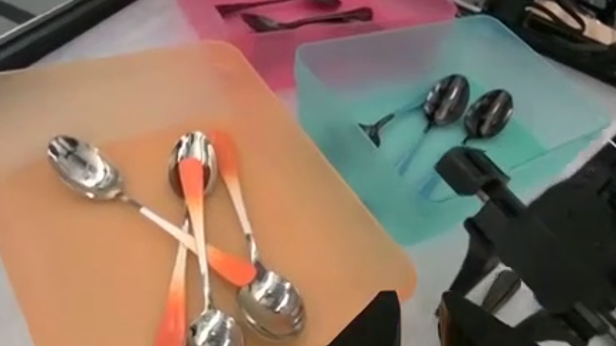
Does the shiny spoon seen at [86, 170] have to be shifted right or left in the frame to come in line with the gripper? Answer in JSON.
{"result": "right"}

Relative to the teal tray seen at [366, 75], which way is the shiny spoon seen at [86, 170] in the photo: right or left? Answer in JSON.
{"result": "left"}

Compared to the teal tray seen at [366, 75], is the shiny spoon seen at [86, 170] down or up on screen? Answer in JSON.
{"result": "down"}

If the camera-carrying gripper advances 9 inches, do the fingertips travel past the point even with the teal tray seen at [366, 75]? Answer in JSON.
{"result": false}

